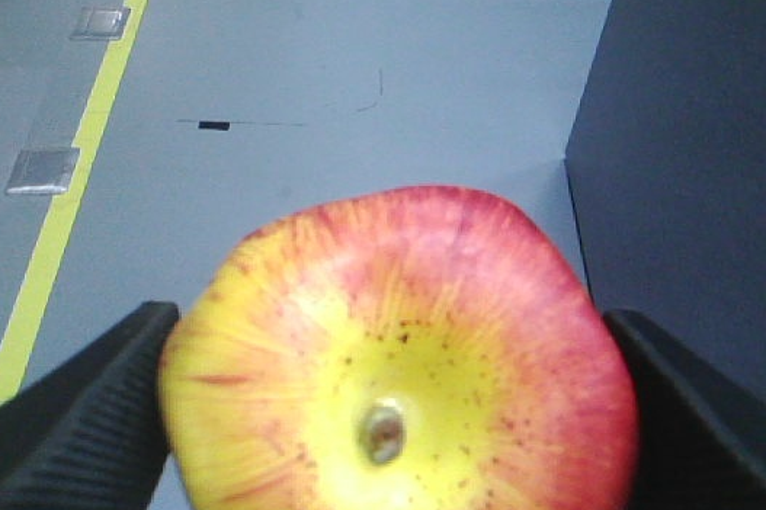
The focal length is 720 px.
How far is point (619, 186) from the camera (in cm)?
109.7
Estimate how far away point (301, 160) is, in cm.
143.3
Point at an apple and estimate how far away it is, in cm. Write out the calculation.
Location: (397, 374)
Edge pixels: (160, 367), (625, 367)
Apparent size = 625 − 160 = 465 px
True size ≈ 7.2 cm
Distance = focal length × true size ÷ apparent size = 720 × 7.2 ÷ 465 = 11.1 cm
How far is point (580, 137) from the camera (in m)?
1.315
